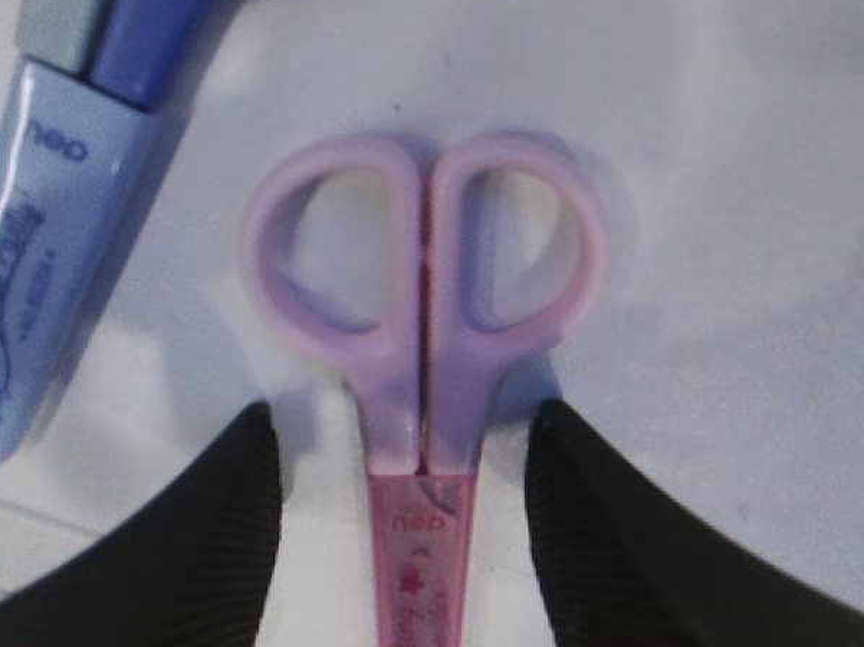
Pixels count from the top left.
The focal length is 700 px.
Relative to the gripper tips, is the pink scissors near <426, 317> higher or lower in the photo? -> higher
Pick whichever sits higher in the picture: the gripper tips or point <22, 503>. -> the gripper tips
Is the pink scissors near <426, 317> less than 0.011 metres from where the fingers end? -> no
